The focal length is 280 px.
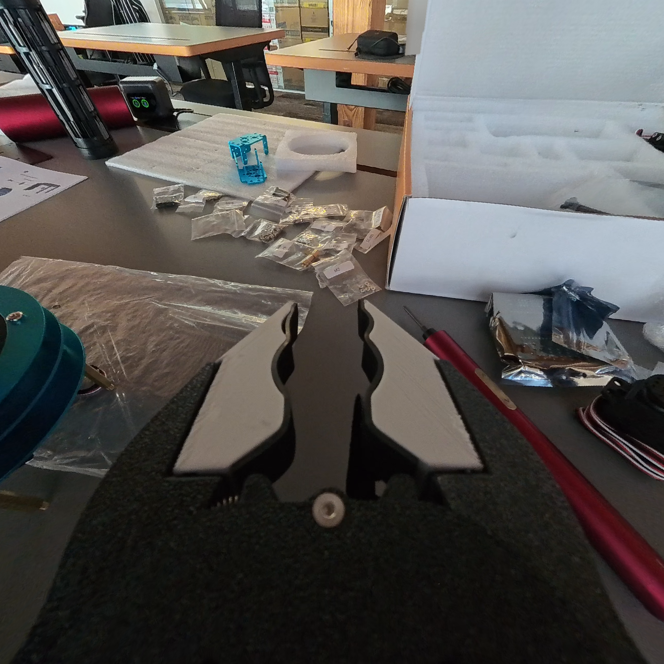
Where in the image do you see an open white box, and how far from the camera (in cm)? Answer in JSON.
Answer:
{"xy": [521, 251], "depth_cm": 20.4}

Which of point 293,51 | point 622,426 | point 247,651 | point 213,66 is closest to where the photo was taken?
point 247,651

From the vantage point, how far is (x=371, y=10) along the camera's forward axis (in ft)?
5.918

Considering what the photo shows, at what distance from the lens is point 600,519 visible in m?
0.131

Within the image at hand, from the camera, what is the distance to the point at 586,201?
0.752ft

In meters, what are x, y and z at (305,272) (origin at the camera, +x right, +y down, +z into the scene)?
(-0.026, -0.058, 0.274)

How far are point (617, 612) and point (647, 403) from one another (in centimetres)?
9.8

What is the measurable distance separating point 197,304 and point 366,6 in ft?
8.566

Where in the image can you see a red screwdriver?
[538, 449]

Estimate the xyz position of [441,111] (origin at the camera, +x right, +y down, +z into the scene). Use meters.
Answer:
(0.142, -0.286, 0.361)

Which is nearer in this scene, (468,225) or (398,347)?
(398,347)

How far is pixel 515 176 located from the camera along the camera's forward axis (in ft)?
0.846

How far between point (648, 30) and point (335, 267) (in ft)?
1.259

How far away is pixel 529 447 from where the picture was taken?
6.6 cm

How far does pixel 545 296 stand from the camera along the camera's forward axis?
219 mm

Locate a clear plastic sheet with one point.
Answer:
(144, 316)

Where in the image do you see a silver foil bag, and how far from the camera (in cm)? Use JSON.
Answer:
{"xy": [553, 344], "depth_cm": 19.5}

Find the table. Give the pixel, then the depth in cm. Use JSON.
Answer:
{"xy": [108, 222], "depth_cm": 33.4}

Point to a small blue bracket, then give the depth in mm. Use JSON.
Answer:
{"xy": [252, 176], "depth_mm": 394}

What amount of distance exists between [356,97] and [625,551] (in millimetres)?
1381

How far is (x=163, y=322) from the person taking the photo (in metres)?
0.235

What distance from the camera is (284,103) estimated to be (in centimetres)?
343.4

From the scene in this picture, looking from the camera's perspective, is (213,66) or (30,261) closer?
(30,261)
